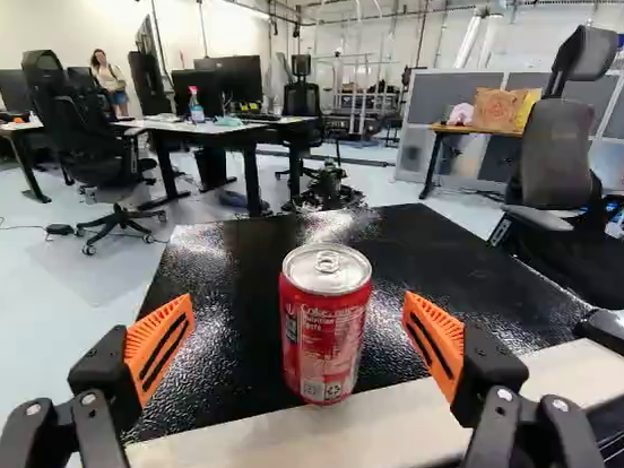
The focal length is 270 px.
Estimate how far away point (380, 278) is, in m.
0.324
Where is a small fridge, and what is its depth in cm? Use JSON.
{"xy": [232, 263], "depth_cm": 35.2}
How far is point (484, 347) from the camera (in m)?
0.122
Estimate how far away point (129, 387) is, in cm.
11.6
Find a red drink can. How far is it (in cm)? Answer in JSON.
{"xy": [325, 326], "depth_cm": 15.2}
